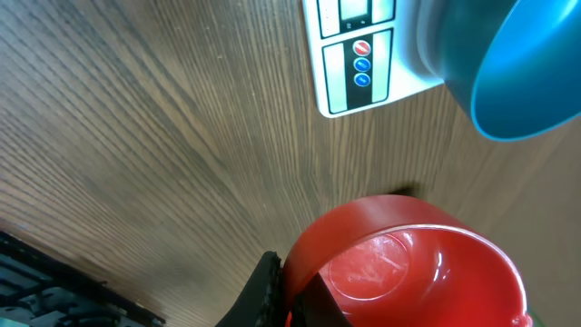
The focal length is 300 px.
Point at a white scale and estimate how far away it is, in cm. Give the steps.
Location: (369, 72)
Edge pixels: (311, 59), (415, 43)
Span in the image = sqrt((415 - 311)^2 + (59 - 43)^2) = 105 px
Physical span ≈ 8.4 cm
Depth = focal length * physical span / span in the image = 300 * 8.4 / 105 = 24.0 cm
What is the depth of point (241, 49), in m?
0.217
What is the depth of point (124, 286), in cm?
38.6
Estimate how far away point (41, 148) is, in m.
0.220
